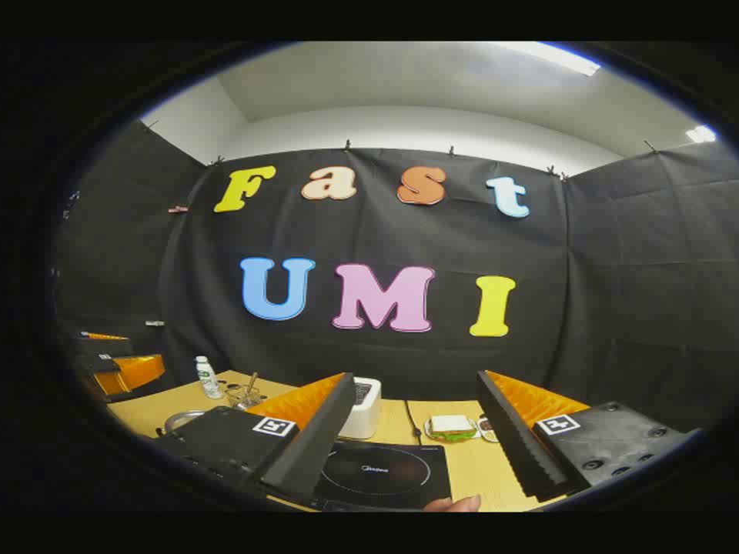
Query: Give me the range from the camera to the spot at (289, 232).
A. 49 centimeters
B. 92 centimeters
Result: B
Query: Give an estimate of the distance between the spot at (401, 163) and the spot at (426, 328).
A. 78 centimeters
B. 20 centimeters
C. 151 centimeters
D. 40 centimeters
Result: A
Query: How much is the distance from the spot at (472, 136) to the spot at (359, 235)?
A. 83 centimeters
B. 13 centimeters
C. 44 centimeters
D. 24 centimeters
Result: A
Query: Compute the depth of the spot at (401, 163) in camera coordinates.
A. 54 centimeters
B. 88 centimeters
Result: B
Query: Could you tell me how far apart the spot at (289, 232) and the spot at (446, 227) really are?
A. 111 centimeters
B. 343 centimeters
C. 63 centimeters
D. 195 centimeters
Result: C
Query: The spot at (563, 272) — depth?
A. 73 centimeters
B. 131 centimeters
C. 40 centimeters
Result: A
